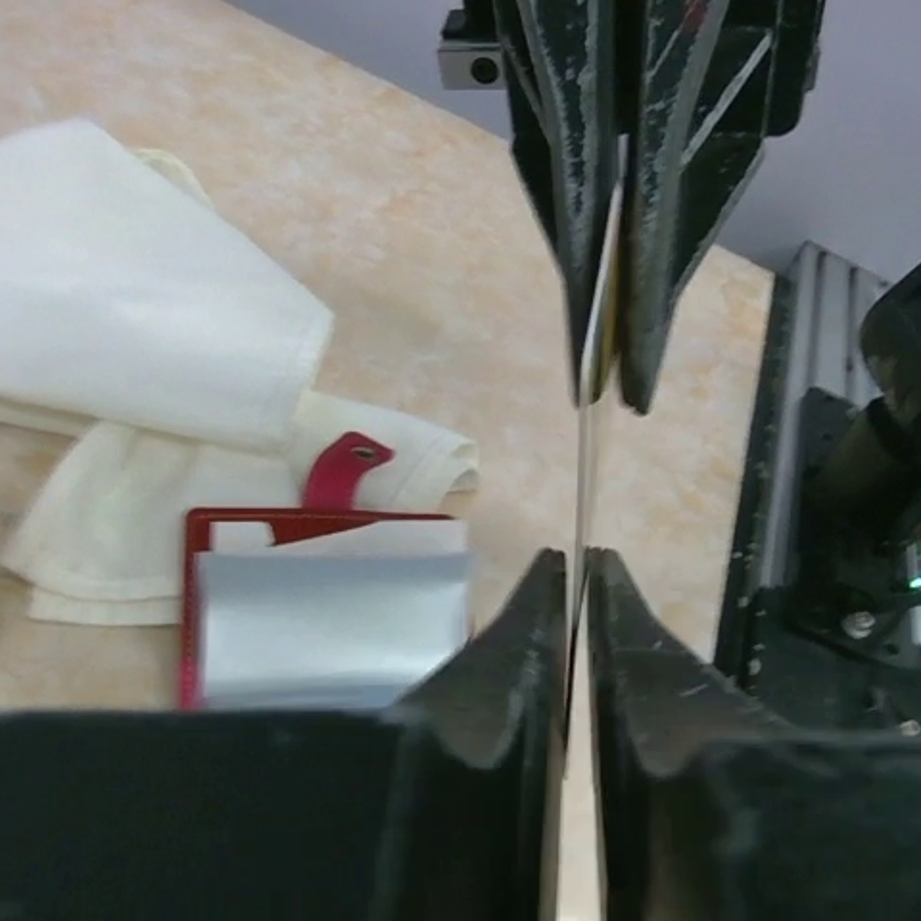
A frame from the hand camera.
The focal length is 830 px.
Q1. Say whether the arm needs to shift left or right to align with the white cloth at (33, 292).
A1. Left!

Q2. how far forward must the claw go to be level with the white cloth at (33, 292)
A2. Estimated 18.3 centimetres.

